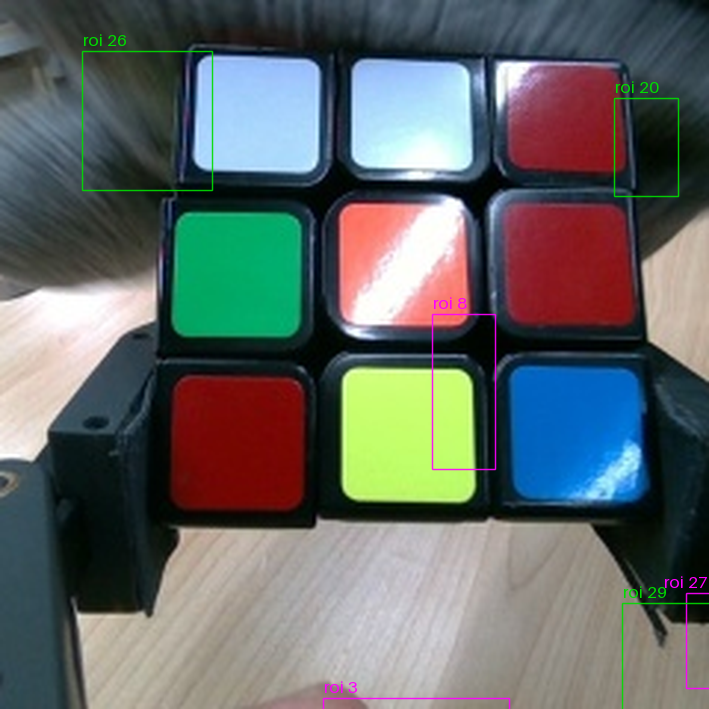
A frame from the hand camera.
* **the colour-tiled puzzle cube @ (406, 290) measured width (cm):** 6
